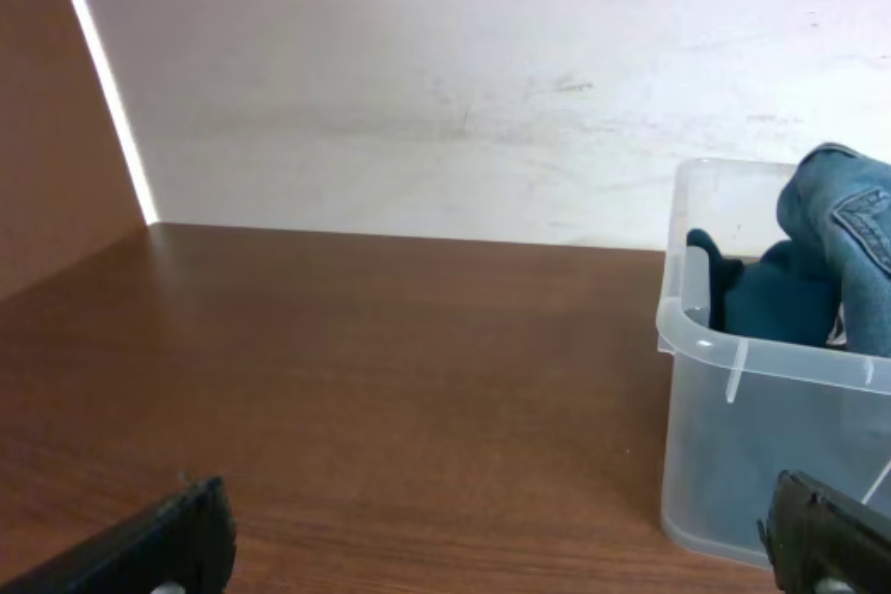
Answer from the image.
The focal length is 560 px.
### Measure how far the container at (x=726, y=365) is from the gripper's fingertips. I need it in cm. Reply in plain English.
Around 13.7 cm to the container at (x=726, y=365).

